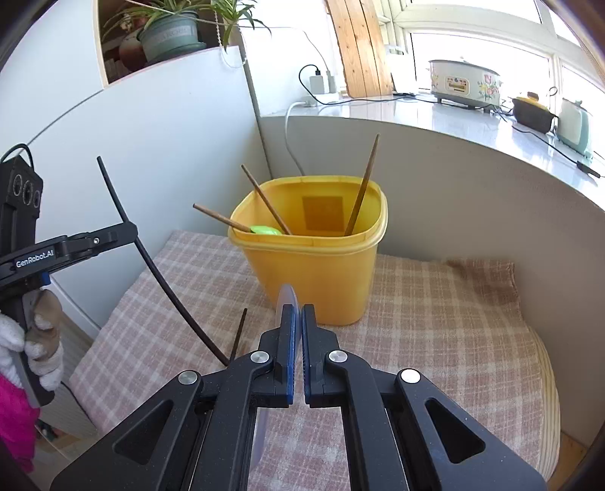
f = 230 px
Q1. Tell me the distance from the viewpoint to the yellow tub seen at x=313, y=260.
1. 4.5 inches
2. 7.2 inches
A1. 2

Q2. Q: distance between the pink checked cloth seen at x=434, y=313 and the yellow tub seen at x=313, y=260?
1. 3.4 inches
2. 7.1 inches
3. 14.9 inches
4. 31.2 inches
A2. 2

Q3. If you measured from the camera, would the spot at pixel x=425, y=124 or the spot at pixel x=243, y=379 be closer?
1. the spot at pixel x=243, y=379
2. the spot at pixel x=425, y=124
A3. 1

